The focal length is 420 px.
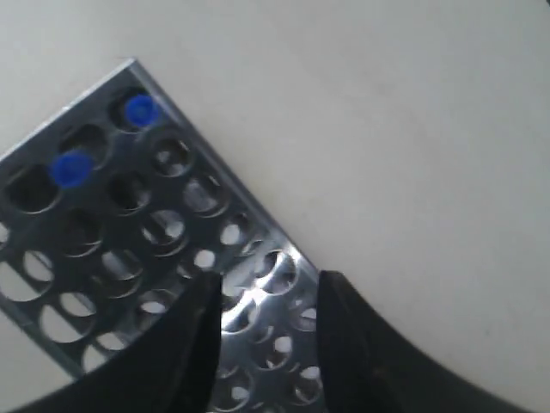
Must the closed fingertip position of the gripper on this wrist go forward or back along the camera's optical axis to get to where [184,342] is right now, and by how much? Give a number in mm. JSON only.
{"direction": "back", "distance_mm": 41}

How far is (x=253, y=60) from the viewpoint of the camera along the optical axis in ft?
0.955

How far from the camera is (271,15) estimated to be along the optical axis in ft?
0.965

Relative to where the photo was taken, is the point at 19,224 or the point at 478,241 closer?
the point at 19,224

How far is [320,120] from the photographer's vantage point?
304 mm

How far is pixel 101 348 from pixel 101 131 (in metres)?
0.096

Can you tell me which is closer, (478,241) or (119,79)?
(119,79)

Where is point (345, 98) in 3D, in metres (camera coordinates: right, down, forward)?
(0.052, -0.065, 0.309)

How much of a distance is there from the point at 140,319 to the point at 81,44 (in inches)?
6.83

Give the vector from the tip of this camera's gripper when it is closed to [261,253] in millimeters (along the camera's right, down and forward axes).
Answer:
(-5, 0, 86)

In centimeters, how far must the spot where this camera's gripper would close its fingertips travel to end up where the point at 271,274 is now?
8.8

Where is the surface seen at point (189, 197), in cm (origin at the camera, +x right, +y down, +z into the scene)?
(-4.0, 0.4, 19.9)

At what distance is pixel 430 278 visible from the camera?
32.7 centimetres

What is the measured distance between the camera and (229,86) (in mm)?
287

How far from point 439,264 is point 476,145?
0.322 feet

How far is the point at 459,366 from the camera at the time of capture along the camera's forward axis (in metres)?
0.332

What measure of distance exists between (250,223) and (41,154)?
9.5 centimetres

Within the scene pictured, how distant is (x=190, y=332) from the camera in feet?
0.273

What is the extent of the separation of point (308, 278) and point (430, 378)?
0.142m

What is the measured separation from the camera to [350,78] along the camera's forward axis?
1.016 ft

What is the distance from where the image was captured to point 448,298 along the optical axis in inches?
13.01

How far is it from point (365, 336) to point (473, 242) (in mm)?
289

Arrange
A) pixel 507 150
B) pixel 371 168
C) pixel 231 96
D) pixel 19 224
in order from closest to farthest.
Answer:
pixel 19 224 → pixel 231 96 → pixel 371 168 → pixel 507 150

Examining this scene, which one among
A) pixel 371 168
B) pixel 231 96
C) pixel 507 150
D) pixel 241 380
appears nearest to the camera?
pixel 241 380

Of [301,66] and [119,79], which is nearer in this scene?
[119,79]

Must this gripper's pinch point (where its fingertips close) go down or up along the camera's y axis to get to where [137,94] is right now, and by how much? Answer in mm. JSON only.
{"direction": "up", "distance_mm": 74}

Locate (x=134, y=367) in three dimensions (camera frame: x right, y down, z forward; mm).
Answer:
(-23, 30, 70)
